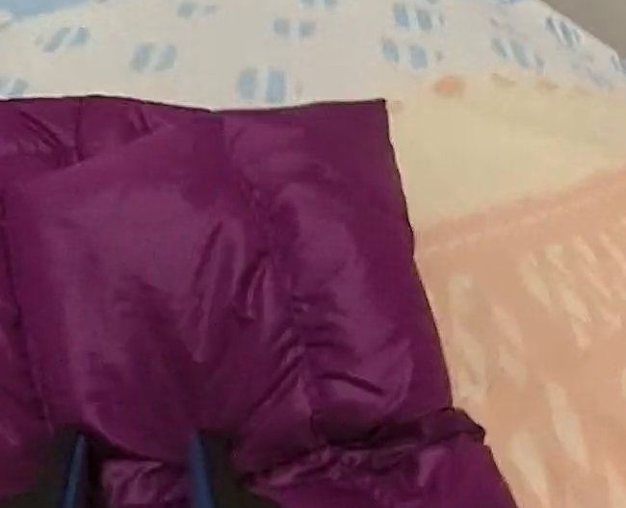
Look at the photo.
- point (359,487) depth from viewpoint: 4.2 inches
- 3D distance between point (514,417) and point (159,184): 4.1 inches
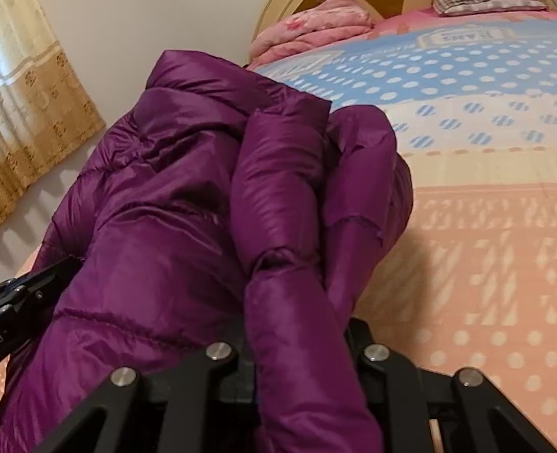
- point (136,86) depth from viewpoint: 69.4 inches
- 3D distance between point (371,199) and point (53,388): 5.5 inches
